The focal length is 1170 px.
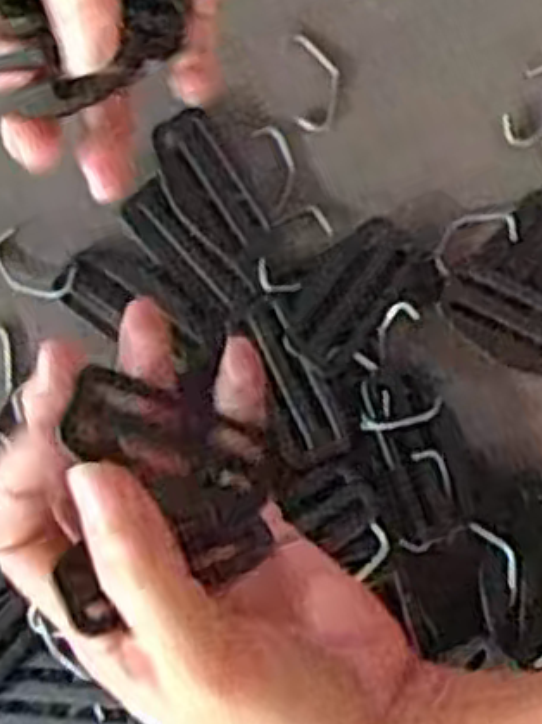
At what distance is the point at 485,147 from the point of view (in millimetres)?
426

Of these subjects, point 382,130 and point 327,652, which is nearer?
point 327,652

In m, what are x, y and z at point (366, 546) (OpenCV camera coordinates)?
(0.031, 0.059, 0.391)

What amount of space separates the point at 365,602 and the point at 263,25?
0.21 meters

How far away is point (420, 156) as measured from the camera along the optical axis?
425 mm

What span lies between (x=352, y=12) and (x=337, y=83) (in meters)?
0.03

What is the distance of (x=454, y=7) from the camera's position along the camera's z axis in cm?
43.6

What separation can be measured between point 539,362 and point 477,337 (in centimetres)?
2.4

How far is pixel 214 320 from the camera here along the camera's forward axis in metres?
0.41

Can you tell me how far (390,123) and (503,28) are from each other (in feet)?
0.19

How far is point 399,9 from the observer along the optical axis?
433 mm

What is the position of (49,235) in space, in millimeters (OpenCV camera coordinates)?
(-79, -45, 411)

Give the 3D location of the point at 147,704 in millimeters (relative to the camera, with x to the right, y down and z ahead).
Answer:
(-30, 83, 294)

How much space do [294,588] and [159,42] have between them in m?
0.16

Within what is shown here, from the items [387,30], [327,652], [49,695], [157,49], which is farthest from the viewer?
[387,30]

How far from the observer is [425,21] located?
0.43m

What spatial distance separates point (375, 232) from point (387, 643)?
6.23 inches

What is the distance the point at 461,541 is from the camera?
40.2 cm

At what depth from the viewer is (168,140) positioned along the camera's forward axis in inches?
16.28

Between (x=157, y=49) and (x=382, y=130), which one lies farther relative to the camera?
(x=382, y=130)

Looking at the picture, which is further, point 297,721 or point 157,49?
point 157,49

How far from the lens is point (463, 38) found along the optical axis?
435mm

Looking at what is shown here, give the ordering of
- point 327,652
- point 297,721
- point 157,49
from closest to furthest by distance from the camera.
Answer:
point 297,721 < point 327,652 < point 157,49
